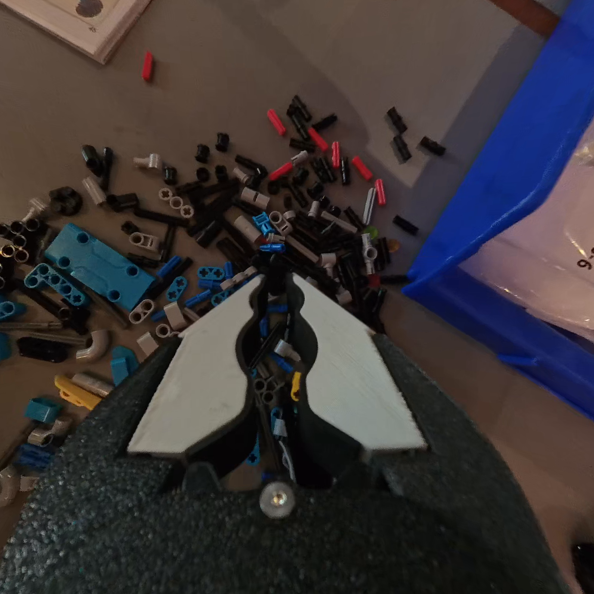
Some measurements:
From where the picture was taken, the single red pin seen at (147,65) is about 179 millimetres away.
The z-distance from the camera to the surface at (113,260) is 161 millimetres.
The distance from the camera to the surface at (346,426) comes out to 67 millimetres.
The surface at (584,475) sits 188 millimetres from the camera.
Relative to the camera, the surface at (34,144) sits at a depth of 170 millimetres.
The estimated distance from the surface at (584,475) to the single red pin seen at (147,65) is 360 millimetres.
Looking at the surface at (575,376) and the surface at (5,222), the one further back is the surface at (5,222).
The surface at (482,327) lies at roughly 144 millimetres from the camera.
